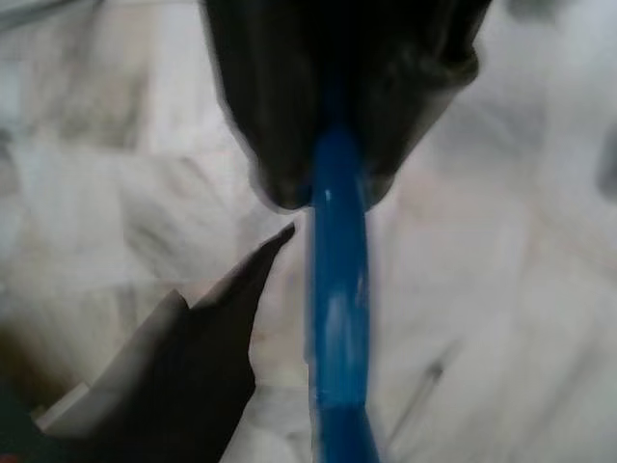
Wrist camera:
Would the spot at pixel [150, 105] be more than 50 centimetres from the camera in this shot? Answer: yes
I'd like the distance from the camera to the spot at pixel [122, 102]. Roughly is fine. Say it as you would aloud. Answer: eighty-six centimetres
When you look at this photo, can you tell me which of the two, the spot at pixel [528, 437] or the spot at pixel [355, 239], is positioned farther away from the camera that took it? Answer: the spot at pixel [528, 437]
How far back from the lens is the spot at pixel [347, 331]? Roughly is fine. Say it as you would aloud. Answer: seven centimetres
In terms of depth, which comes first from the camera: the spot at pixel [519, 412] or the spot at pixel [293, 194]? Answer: the spot at pixel [293, 194]
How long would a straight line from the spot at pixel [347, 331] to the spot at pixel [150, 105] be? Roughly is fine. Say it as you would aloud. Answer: ninety-one centimetres
